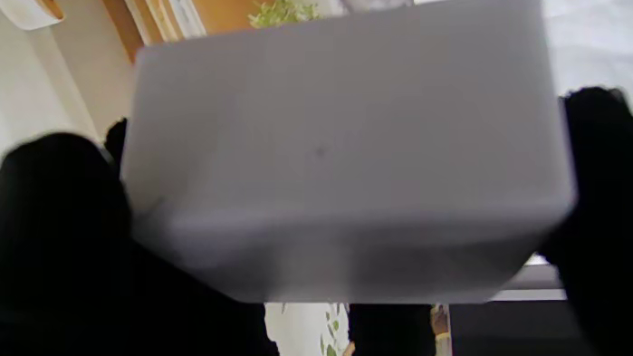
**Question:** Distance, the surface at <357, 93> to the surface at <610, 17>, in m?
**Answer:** approx 1.729 m

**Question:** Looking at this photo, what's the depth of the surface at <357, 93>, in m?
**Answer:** Somewhere near 0.078 m.

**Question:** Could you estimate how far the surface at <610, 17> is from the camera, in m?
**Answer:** The depth is 1.536 m.

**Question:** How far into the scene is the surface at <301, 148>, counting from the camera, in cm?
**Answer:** The depth is 7.6 cm.

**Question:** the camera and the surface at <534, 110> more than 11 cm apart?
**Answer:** No.

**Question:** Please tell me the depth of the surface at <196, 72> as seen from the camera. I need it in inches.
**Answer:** It's about 3.3 in away.

